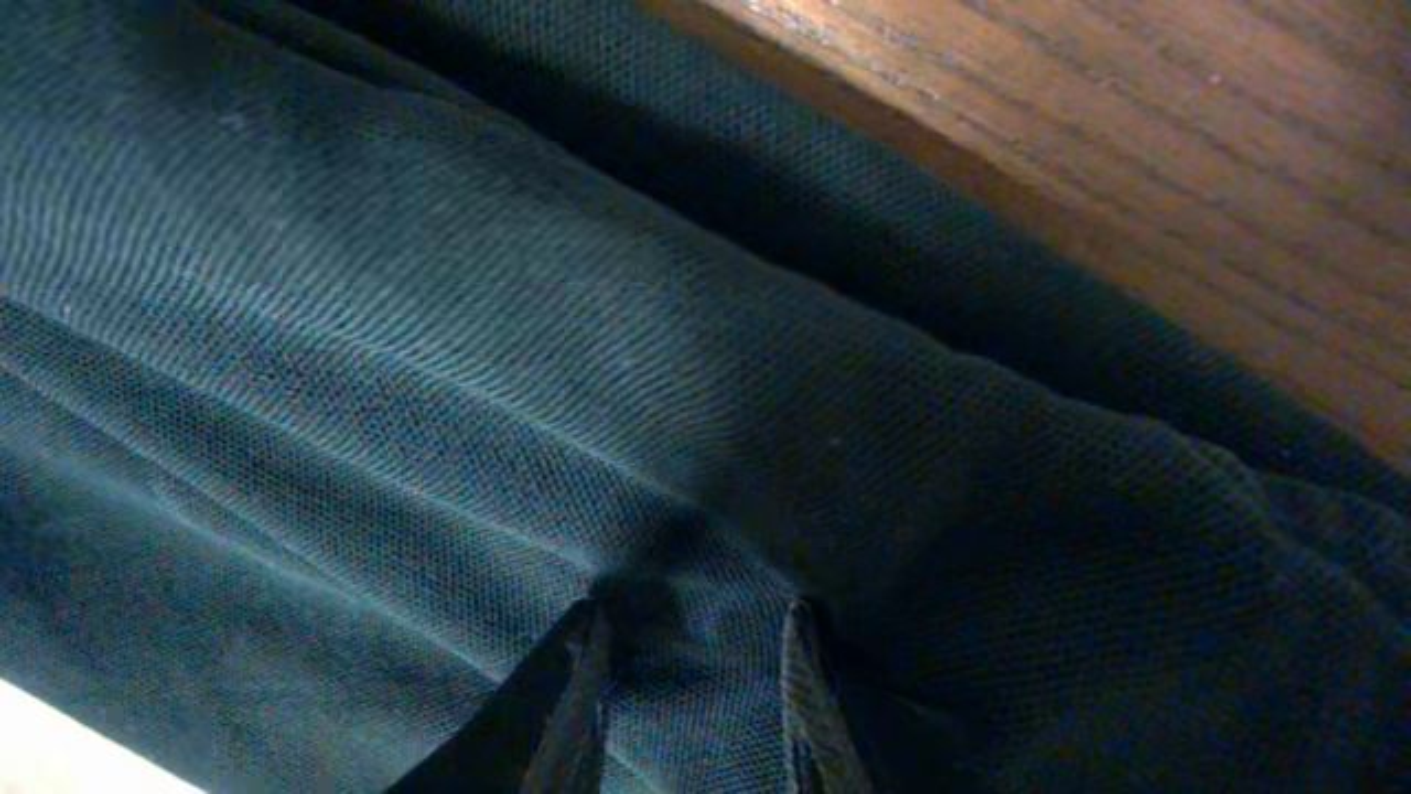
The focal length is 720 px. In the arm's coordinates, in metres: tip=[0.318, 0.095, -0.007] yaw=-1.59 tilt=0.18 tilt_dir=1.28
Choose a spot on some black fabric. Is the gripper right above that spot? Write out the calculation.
Black fabric: pixel (448, 376)
Spot straight below the gripper: (699, 651)
Offset right in the image: about -0.030 m
Offset up in the image: about 0.037 m
Image right, in the arm's axes = (cos(yaw), sin(yaw)) = (cos(-1.59), sin(-1.59)) = (-0.019, -1.000)
Image up, in the arm's axes = (-sin(yaw), cos(yaw)) = (1.000, -0.019)
Move = offset right * image right + offset up * image up = -0.030 * (-0.019, -1.000) + 0.037 * (1.000, -0.019) = (0.038, 0.029) m
New position = tip + move = (0.318, 0.095) + (0.038, 0.029) = (0.356, 0.124) m
Length of the move = sqrt(0.038^2 + 0.029^2) = 0.048 m
Lined up (within 0.02 m)? 0.048 >= 0.02, so no
